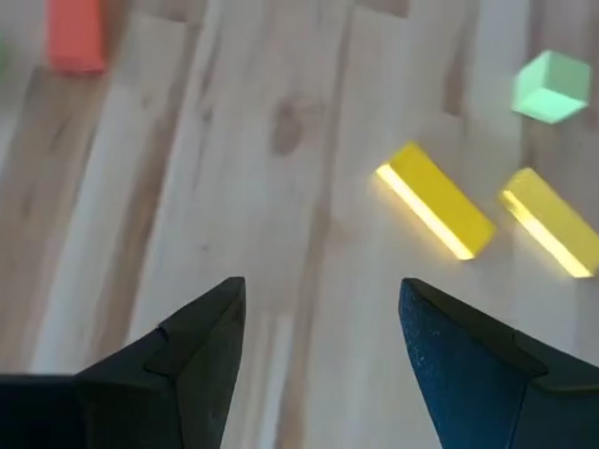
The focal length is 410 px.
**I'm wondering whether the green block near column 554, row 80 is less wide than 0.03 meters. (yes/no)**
no

